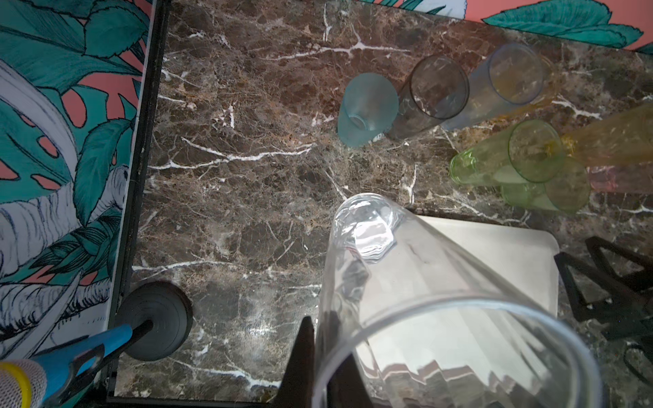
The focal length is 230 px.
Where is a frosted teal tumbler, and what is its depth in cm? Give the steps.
Location: (370, 101)
Edge pixels: (341, 104), (394, 119)
Span in the image = sqrt((394 - 341)^2 + (119 - 104)^2) = 55 px
Physical span ≈ 7.8 cm
Depth = focal length * physical span / span in the image = 230 * 7.8 / 55 = 32.6 cm
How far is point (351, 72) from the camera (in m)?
0.44
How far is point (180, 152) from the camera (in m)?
0.40
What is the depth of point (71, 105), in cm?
31.9
